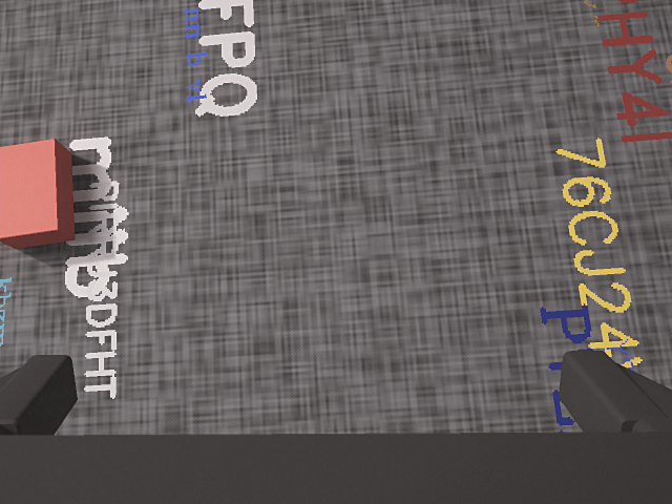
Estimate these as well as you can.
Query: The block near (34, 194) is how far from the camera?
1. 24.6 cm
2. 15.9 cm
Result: 1.
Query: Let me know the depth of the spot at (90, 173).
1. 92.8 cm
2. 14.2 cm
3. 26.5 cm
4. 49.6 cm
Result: 3.
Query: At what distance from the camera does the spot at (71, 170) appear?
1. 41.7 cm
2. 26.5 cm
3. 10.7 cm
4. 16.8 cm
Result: 2.
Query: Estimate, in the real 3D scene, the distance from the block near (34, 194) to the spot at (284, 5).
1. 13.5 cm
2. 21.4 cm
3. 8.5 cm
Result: 1.
